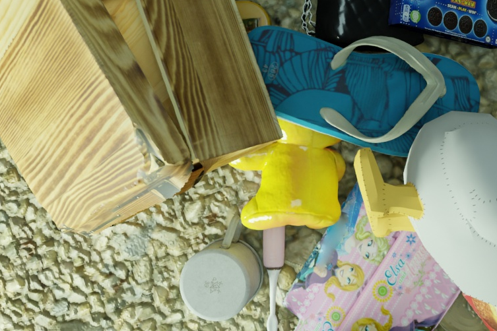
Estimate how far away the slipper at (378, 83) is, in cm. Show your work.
Edges: (259, 69), (479, 108)
True size across the view ~ 22.7 cm
Size in pixels = sqrt((479 - 259)**2 + (108 - 69)**2) = 223 px
Focal length ~ 610 px
Depth = focal length * true size / size in pixels = 610 * 22.7 / 223 = 62.1 cm
